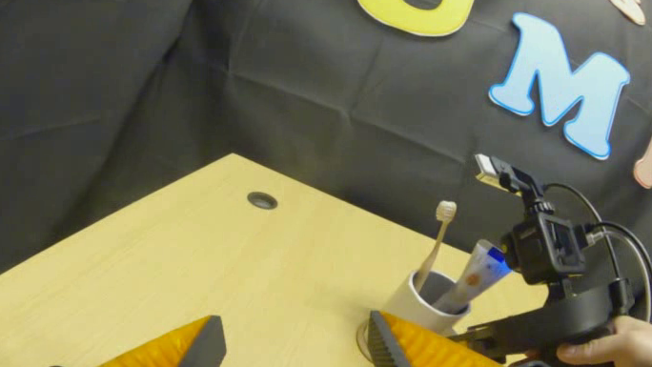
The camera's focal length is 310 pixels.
From the lens, the point at [195, 293] is about thirty-one centimetres away.
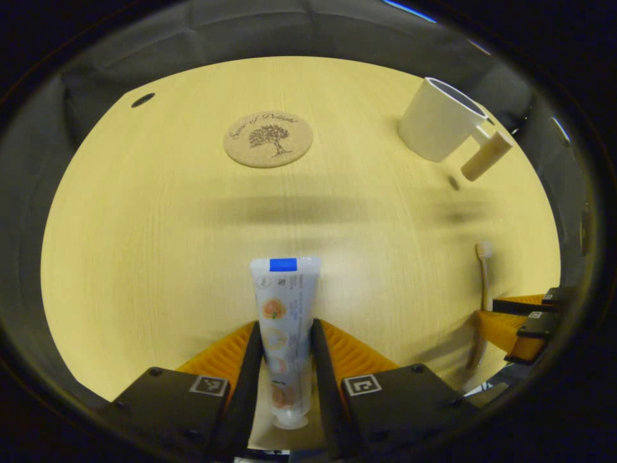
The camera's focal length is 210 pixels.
From the lens, the toothpaste at [285, 315] is about twelve centimetres away.
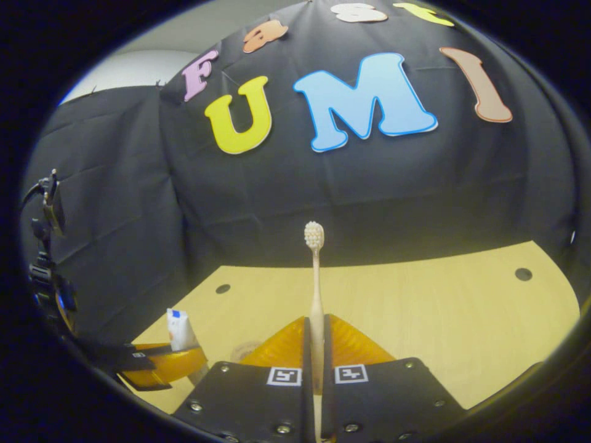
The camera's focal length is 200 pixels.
From the lens, the point at [246, 181] is about seventy-one centimetres away.
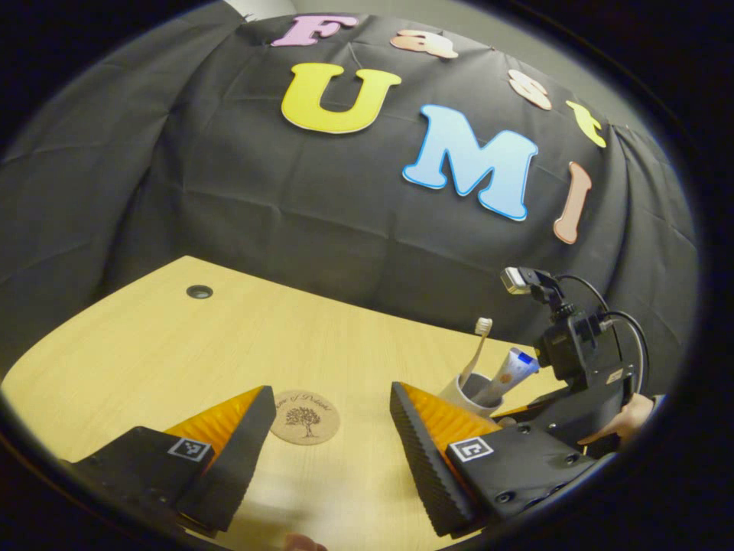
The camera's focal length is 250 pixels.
From the lens, the desktop at [152, 351] is about twenty-five centimetres away.
